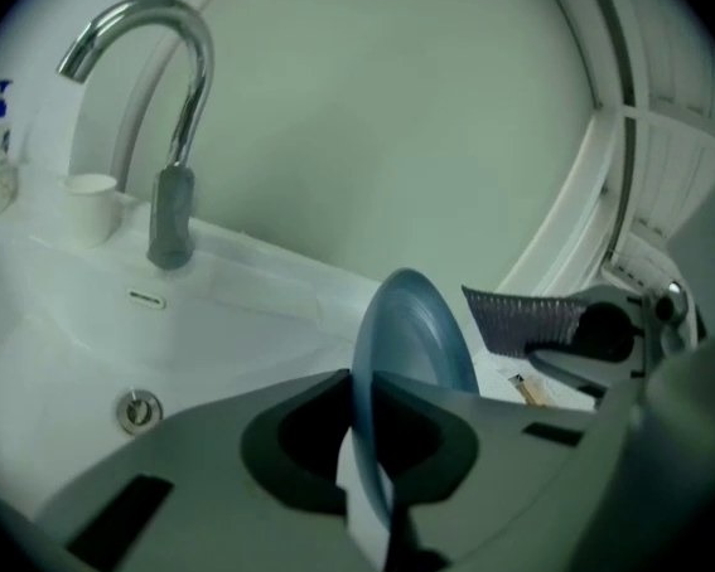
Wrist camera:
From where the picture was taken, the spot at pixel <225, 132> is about 259 mm away.
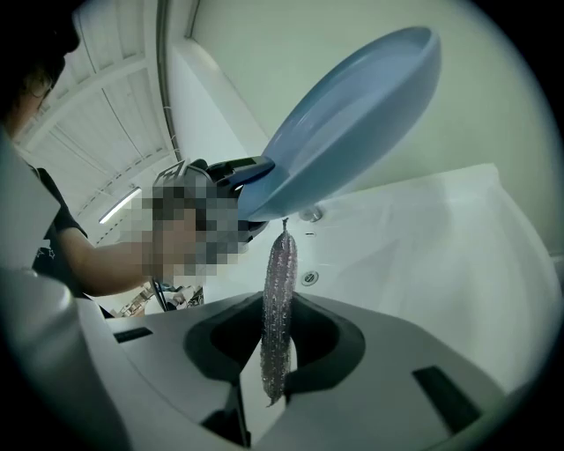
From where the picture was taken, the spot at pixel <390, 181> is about 369 mm away.
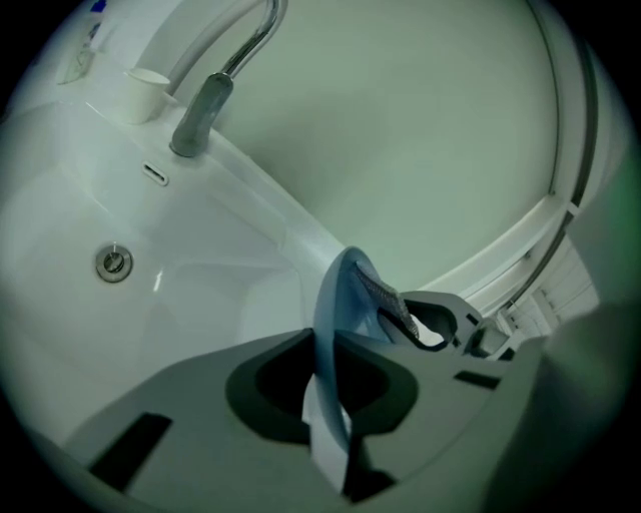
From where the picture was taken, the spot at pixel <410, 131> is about 322 mm away.
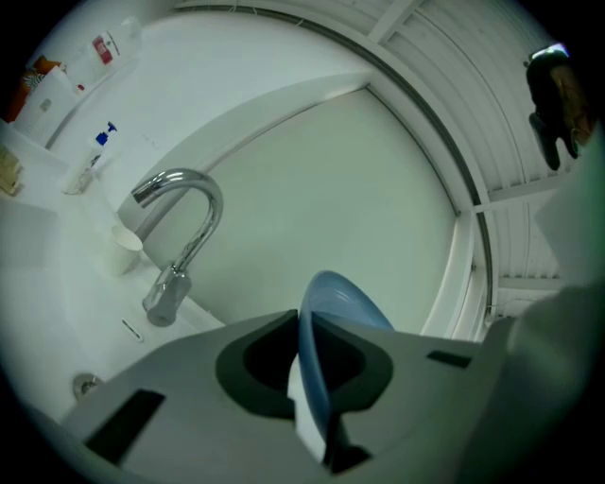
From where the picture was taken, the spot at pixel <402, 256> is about 668 mm away.
